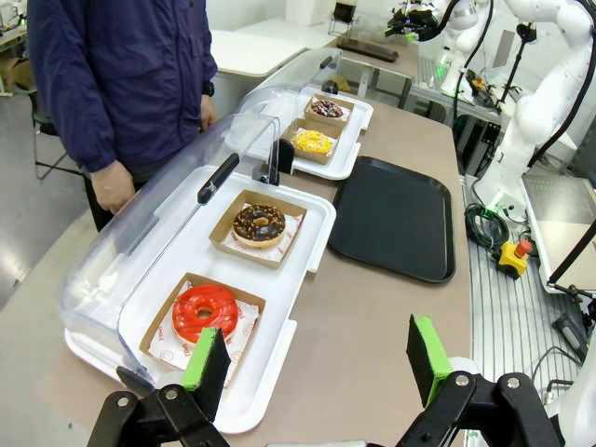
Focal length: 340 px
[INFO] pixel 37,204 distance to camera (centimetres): 169.4
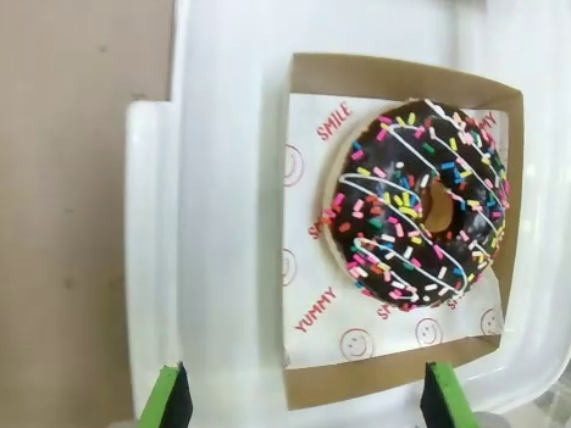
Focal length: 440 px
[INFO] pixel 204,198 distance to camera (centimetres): 16.3
